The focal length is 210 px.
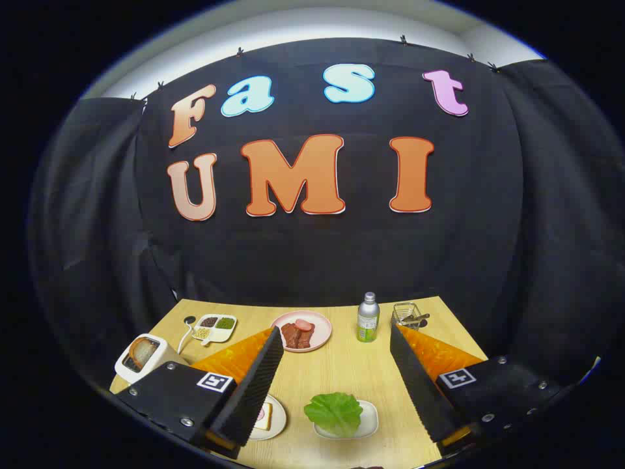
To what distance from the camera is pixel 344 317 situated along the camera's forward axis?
0.700 metres

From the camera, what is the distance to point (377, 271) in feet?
2.599

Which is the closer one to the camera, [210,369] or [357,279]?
[210,369]

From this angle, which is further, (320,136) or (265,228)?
(265,228)

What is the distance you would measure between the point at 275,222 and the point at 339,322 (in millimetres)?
481

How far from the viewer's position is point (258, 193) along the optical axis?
776mm

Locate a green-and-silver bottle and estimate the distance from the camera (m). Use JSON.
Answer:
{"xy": [368, 318], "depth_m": 0.512}

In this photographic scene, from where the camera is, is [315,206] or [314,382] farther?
[315,206]

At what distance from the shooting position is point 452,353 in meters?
0.081

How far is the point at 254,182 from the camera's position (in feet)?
2.507

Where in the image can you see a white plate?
(277, 419)

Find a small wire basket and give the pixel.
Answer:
(408, 315)

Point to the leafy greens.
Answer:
[333, 412]

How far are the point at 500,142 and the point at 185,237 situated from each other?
59.31 inches

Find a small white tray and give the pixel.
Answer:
(370, 420)

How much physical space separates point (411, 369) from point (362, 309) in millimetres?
463

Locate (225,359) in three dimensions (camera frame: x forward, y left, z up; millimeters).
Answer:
(91, 51, -78)

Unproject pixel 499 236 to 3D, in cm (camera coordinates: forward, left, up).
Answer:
(61.8, -74.4, 0.3)

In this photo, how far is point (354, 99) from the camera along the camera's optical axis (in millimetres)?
616

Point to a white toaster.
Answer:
(138, 357)

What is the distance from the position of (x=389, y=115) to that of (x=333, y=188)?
1.250ft

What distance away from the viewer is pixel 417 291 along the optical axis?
78.5cm

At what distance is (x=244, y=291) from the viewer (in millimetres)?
952
